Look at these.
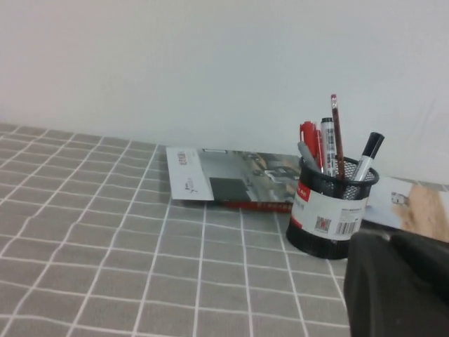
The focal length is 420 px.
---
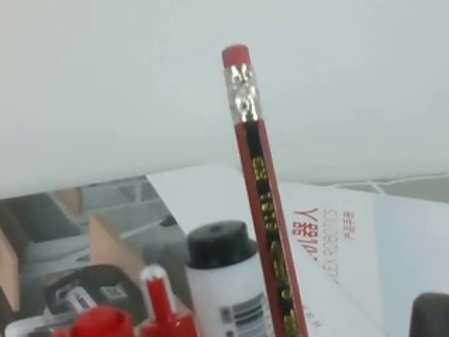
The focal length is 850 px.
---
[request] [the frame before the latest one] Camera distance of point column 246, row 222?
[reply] 0.55 metres.
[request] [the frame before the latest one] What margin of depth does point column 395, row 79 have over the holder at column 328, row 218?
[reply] 0.25 metres.
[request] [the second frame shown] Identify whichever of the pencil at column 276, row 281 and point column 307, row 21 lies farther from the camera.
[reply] Point column 307, row 21.
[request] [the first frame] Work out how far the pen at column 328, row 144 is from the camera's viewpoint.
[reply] 0.52 metres.
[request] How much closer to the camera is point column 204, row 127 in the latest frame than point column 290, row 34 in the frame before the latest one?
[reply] 0.26 metres.
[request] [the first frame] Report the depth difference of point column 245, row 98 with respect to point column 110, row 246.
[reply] 0.29 metres.
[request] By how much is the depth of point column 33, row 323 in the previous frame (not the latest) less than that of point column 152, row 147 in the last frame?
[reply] 0.10 metres.
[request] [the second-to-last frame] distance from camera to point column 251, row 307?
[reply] 0.40 metres.
